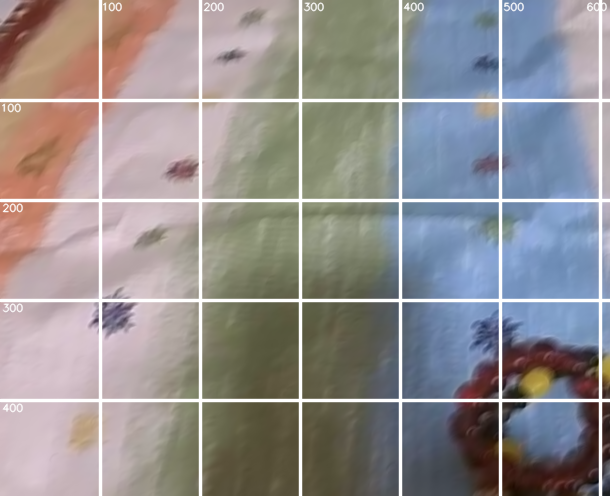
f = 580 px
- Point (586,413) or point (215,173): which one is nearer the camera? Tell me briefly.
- Point (586,413) is closer.
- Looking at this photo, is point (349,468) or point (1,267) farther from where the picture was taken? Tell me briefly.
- Point (1,267) is further.
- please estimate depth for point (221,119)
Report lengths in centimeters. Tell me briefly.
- 37.7 centimetres or so.
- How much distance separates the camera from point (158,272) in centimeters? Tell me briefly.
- 29.6 centimetres, roughly.
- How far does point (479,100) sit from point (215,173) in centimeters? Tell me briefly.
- Roughly 17.1 centimetres in a straight line.
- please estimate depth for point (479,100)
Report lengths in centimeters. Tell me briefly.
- That's 35.7 centimetres.
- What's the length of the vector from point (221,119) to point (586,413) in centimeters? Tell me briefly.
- They're about 28.5 centimetres apart.
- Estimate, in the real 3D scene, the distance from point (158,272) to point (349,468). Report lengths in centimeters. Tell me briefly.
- Roughly 14.4 centimetres.
